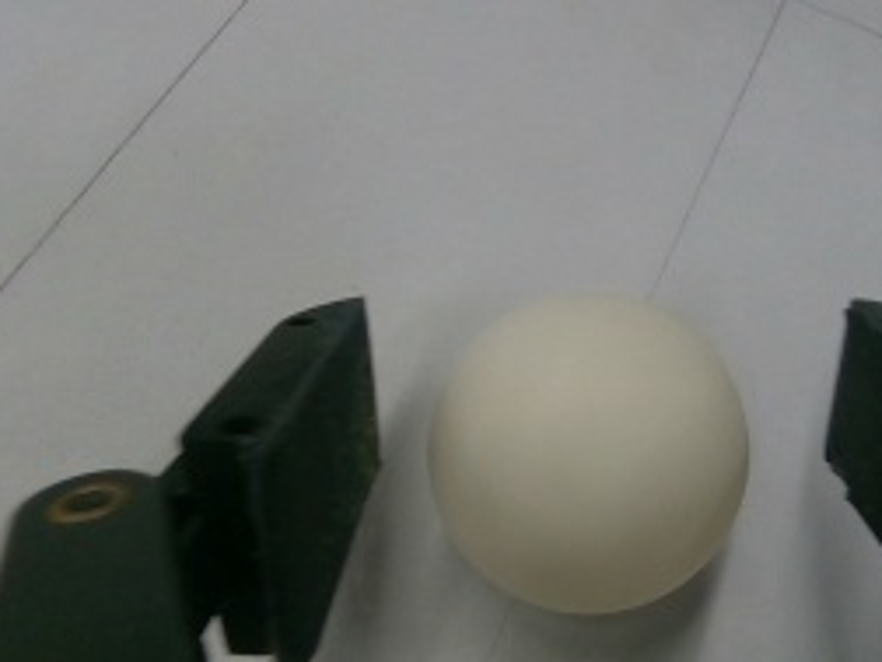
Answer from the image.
Looking at the egg @ (593, 453), how wide is it, in inches?
Answer:
1.5
Camera-to-egg @ (593, 453) range, in inches?
Answer:
3.2
